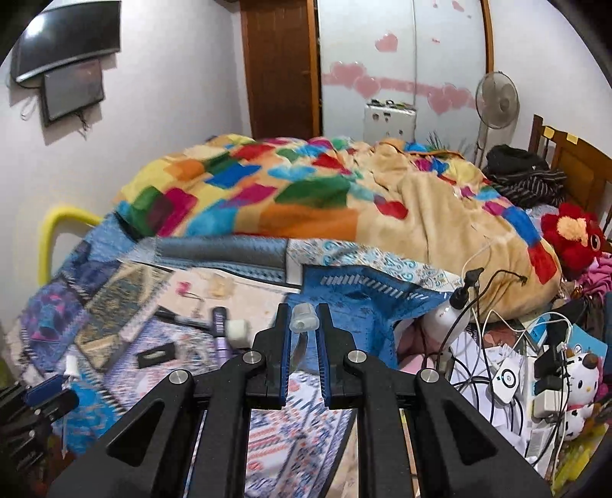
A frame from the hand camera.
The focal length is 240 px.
the surface at (273,348) z distance from camera = 8.3 centimeters
depth at the surface at (417,309) = 28.5 centimeters
depth to the surface at (177,105) = 141.2 centimeters
depth to the surface at (363,164) = 82.0 centimeters
the surface at (191,286) to the surface at (363,164) dist = 73.2 centimeters
